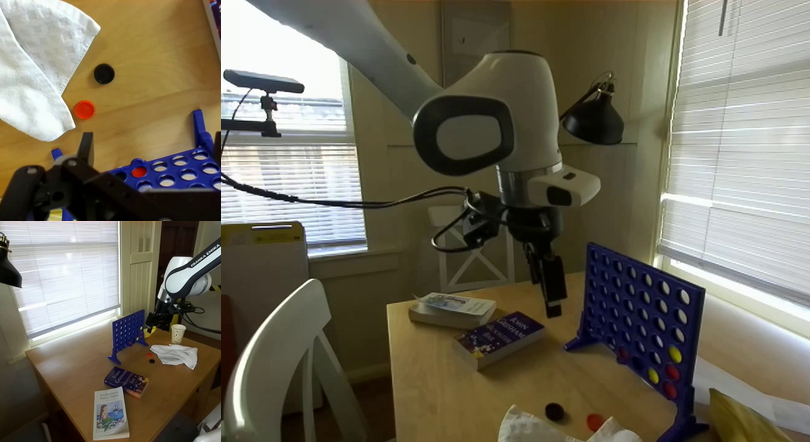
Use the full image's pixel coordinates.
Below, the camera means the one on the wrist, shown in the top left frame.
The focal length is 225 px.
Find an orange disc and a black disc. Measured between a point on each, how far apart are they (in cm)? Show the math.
Orange disc: at (84, 109), depth ≈ 36.9 cm
Black disc: at (104, 73), depth ≈ 34.2 cm
Offset in the image plane ≈ 6.4 cm
Depth offset = 36.9 − 34.2 = 2.7 cm
Straight-line distance = √(offset in the image plane² + depth offset²) = √(6.4² + 2.7²) = 6.9 cm
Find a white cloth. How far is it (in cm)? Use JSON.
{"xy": [7, 61], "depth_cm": 30.0}
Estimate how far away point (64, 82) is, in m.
0.34
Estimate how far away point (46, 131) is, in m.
0.35
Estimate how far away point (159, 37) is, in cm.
33.3
